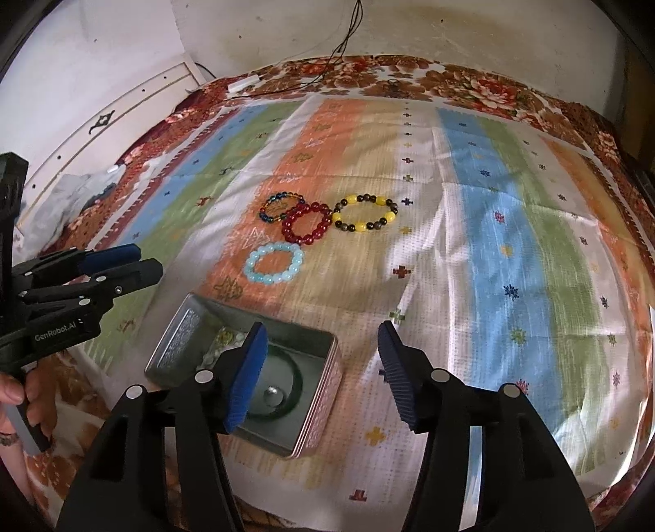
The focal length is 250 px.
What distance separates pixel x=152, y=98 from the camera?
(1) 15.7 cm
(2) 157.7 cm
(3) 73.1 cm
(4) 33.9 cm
(3)
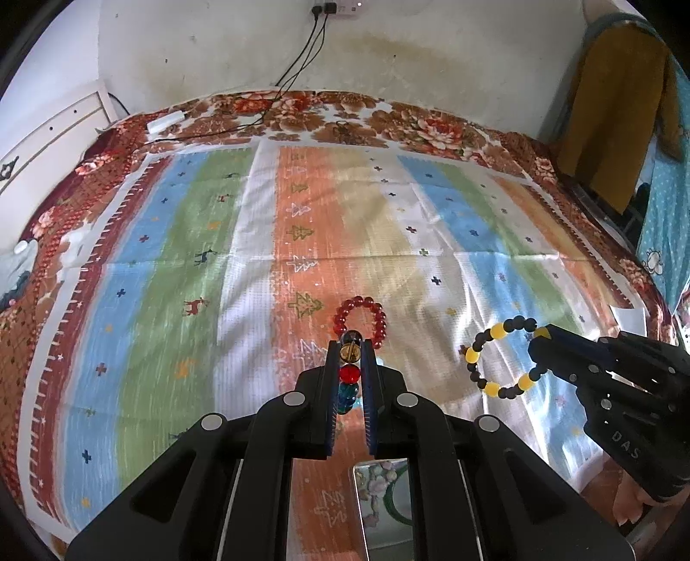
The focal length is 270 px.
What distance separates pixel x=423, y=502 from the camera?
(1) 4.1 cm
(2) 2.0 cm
(1)
